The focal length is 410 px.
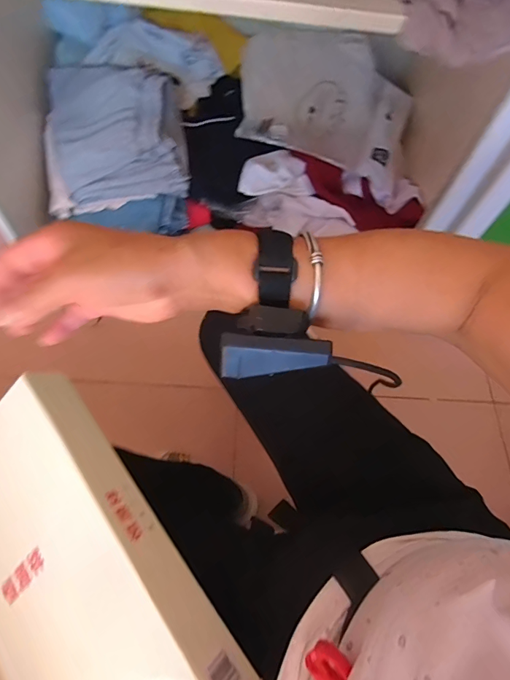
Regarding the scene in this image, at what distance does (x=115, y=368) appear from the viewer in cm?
85.7

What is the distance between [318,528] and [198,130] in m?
0.847

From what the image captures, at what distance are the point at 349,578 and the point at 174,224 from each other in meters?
0.659

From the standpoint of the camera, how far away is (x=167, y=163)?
2.495ft

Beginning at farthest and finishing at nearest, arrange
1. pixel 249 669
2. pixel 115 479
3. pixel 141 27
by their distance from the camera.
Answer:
pixel 141 27 > pixel 115 479 > pixel 249 669

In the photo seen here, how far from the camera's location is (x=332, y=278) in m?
0.259

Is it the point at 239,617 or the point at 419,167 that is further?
the point at 419,167

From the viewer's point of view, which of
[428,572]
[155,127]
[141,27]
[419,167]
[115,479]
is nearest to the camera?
[428,572]

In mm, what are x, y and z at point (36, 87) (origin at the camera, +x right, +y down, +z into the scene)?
(-401, -465, 747)

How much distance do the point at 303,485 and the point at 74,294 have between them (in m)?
0.359

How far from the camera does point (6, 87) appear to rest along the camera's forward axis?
671mm

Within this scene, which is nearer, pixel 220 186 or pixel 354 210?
pixel 354 210

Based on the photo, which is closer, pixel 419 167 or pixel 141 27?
pixel 141 27

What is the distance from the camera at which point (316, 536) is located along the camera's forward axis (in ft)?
1.498

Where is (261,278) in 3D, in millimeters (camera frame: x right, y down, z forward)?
(4, -39, 258)

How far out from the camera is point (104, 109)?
2.409ft

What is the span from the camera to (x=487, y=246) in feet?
0.833

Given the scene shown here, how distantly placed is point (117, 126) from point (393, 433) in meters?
0.666

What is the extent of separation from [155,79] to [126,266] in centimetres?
64.8

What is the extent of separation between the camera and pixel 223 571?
0.428 metres

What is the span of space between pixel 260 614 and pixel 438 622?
0.268 meters

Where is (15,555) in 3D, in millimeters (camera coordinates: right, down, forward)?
(-245, 220, 420)

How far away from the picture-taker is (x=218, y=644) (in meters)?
0.325
